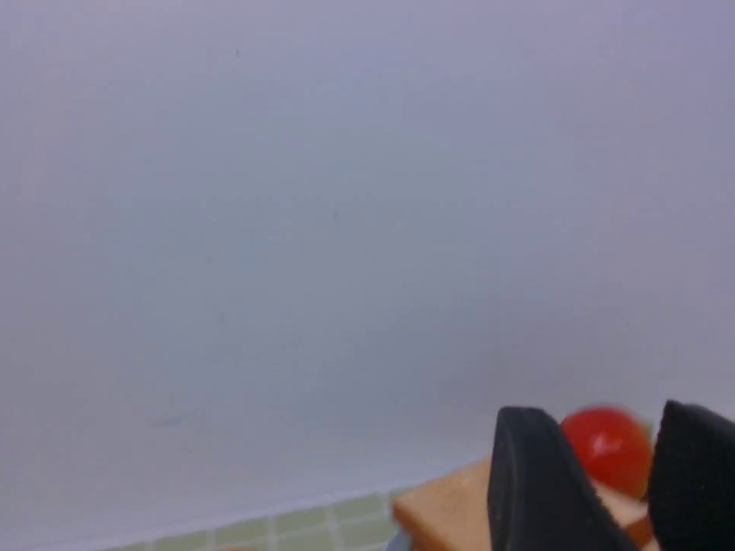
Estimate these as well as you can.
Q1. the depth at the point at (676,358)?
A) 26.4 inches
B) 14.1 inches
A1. A

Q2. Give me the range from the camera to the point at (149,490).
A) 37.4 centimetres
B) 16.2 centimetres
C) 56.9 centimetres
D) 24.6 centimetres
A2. C

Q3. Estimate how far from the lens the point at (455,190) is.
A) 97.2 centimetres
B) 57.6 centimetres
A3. B

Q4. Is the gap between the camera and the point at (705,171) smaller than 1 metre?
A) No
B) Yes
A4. B

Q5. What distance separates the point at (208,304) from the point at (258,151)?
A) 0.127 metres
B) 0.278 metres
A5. A

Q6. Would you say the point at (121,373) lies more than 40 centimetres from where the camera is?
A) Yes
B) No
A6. A

